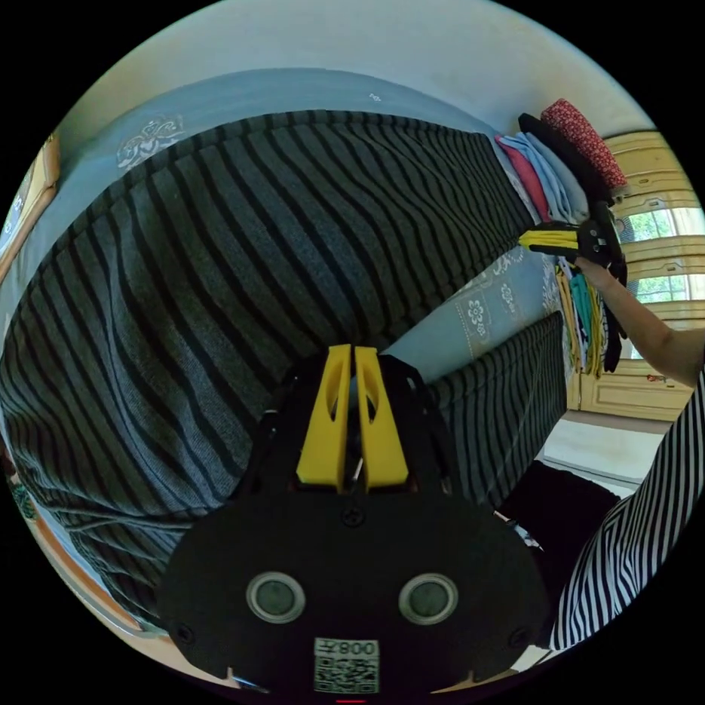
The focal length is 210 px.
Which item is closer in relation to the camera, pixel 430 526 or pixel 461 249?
pixel 430 526

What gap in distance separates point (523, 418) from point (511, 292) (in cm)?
24.9

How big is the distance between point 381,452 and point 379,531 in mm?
29

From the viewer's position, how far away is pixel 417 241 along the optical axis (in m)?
0.21

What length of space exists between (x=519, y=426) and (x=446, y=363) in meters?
0.24

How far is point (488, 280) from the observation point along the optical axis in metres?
0.31

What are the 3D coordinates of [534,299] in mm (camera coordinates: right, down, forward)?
(427, -126, 381)

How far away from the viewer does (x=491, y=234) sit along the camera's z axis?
28.4 centimetres

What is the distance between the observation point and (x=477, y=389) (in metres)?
0.27

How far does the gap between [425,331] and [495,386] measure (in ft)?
0.53

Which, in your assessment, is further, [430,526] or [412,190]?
[412,190]

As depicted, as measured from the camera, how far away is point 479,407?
0.27 metres

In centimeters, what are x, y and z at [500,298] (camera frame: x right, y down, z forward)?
(26.4, -9.8, 31.9)

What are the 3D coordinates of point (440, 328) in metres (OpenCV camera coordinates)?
(0.114, -0.031, 0.260)

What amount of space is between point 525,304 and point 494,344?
173 mm

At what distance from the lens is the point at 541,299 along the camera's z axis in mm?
398

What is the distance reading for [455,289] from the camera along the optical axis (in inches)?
9.63

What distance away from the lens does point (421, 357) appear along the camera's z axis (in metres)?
0.25

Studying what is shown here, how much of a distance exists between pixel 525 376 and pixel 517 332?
0.09 metres

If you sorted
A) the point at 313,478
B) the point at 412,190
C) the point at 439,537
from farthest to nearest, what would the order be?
the point at 412,190
the point at 313,478
the point at 439,537

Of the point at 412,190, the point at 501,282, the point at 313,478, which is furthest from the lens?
the point at 501,282

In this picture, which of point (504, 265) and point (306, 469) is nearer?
point (306, 469)

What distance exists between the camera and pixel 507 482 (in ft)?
1.03
